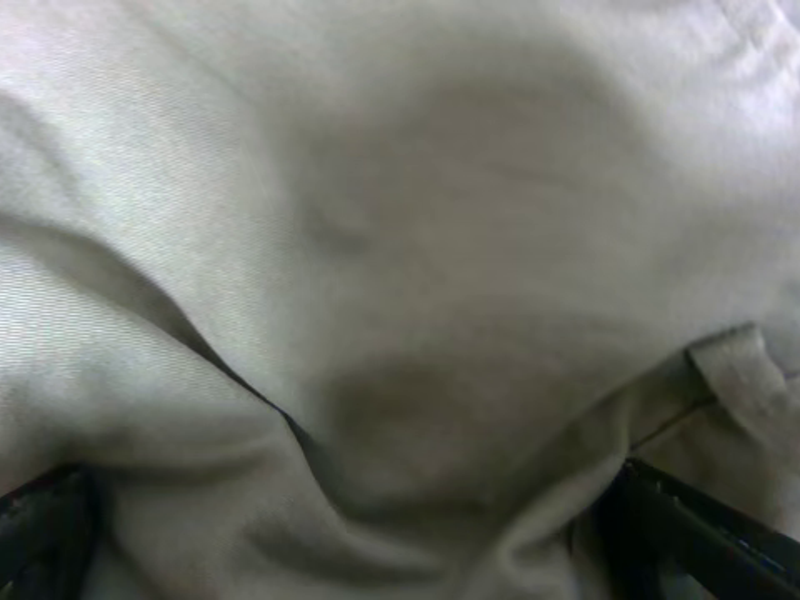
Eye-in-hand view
the cloth at <270, 255> side relative to gripper (left/right) - left
approach-axis distance from fingertips to the cloth at <270, 255> - 0.017 m
